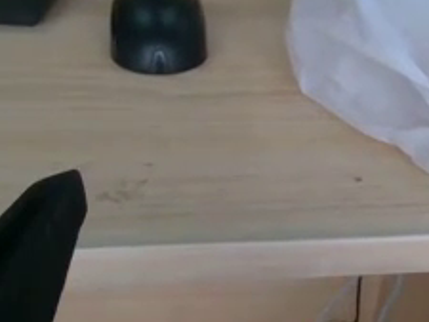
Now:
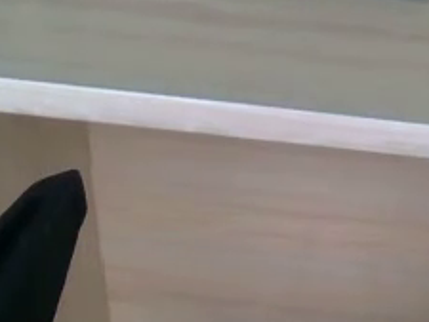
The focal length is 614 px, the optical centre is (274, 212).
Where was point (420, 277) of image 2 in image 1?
[222, 299]
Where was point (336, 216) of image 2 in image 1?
hidden
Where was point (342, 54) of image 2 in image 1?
out of view
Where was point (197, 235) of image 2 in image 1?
out of view
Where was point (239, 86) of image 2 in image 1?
out of view
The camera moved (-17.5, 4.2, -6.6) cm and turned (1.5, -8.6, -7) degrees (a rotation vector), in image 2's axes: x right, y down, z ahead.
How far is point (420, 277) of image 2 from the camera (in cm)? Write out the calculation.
Same point in image 1: (222, 299)
Lens distortion: small
Corrected for the turn = (222, 299) rotated by (-1.5, 8.6, 7) degrees = (303, 314)
Disparity in x = 303 − 420 = -117 px
Pixels from centre = 303 − 274 = 29 px
Depth = (focal length × move right − pixels from centre × move ahead) ÷ disparity = (614 × (-17.5) − 29 × (-6.6)) ÷ (-117) = (-10745 − (-191.4)) ÷ (-117) = -10553.6 ÷ (-117) = 90.2 cm
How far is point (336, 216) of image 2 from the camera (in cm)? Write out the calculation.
Same point in image 1: hidden, so can't triangulate
Estimated depth ≈ 83.5 cm
